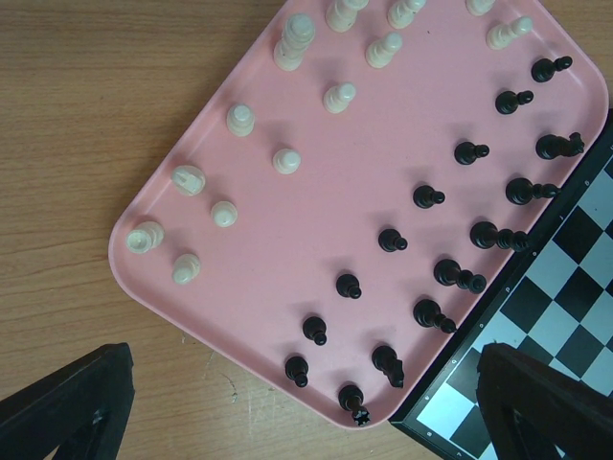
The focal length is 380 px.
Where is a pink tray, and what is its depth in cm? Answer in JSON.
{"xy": [326, 220], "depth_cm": 24.5}
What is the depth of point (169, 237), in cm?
22.7
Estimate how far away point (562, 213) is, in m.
0.262
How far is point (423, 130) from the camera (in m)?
0.251
